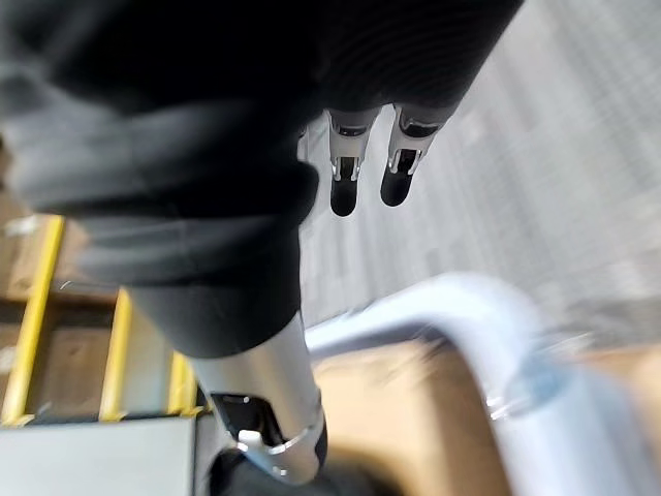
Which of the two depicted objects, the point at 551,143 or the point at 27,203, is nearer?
the point at 27,203

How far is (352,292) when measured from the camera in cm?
99.0

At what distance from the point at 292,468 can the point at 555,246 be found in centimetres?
58.0

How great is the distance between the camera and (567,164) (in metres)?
0.533

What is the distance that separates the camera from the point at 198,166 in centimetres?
5.5

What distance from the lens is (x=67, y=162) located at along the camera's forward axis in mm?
52

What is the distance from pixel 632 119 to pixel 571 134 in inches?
3.25

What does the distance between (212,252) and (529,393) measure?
0.176 m

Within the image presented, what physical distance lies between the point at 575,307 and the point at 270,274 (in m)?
0.583

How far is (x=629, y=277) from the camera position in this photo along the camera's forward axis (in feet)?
1.430

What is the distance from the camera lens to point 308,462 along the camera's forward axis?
0.127m

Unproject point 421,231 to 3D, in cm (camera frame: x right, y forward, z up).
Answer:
(25.5, 79.0, 7.2)

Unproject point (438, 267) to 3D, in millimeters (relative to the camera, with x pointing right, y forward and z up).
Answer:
(274, 731, -16)

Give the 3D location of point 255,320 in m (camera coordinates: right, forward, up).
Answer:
(-0.016, 0.078, -0.015)

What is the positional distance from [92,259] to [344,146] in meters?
0.108

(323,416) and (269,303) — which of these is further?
(323,416)

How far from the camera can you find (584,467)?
15.5 centimetres

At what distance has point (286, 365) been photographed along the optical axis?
9.3 cm

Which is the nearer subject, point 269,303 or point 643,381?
point 269,303

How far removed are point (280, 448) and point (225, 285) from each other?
3.06 inches

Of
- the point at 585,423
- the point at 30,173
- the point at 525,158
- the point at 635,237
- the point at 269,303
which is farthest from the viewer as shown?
the point at 525,158

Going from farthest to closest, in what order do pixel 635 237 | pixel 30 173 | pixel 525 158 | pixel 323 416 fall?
pixel 525 158 > pixel 635 237 > pixel 323 416 > pixel 30 173

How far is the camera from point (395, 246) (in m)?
0.866
